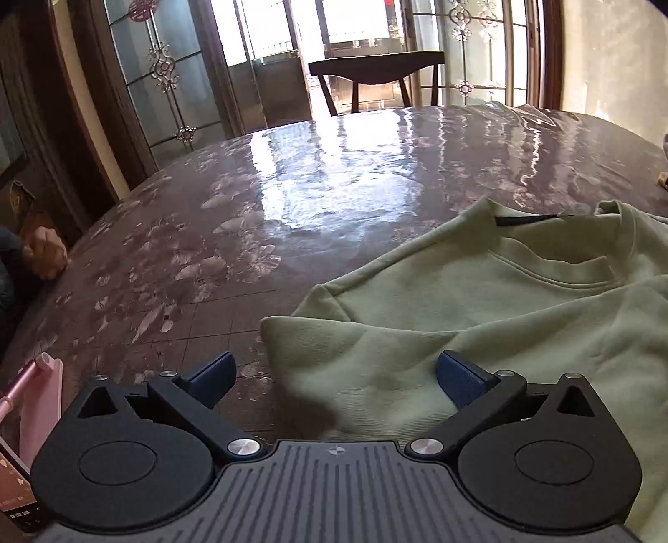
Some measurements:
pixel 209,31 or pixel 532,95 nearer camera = Pixel 209,31
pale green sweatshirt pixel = 480,301
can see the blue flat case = No
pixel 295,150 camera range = 44 centimetres
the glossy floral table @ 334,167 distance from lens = 37 centimetres
